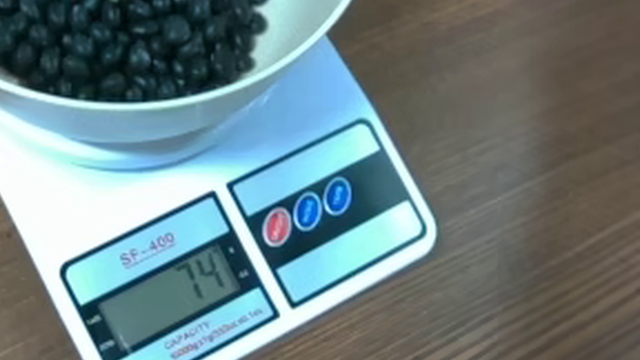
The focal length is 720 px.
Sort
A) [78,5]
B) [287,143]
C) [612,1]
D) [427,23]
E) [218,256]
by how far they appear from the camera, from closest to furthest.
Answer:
1. [78,5]
2. [218,256]
3. [287,143]
4. [427,23]
5. [612,1]

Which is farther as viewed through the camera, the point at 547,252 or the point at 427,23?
the point at 427,23

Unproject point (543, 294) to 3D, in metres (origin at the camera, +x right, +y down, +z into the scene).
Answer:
(0.096, 0.051, 0.328)

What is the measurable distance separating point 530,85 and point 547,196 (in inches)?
2.21

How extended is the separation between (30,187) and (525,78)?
9.29 inches

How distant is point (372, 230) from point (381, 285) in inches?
1.07

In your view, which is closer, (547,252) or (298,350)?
(298,350)

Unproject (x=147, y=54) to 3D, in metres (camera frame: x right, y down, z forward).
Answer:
(-0.062, -0.045, 0.258)

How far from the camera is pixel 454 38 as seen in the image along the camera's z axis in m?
0.364

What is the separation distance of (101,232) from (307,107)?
0.326ft

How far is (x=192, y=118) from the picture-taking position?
8.69 inches

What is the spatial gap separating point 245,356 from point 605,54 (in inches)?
9.27

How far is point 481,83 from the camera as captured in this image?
0.359 metres

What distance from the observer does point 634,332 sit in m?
0.332

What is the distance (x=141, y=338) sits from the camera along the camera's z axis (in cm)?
25.9

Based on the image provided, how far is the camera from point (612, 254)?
13.52 inches

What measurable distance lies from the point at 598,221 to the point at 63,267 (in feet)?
0.783

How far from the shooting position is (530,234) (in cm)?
33.6

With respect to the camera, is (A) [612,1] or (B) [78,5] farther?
(A) [612,1]

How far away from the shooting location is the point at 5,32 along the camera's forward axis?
0.829ft

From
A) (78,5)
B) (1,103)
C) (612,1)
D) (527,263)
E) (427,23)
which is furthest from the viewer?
(612,1)

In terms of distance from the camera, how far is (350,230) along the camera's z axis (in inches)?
11.63

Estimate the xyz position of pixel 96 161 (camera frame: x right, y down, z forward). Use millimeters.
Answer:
(-83, -7, 262)
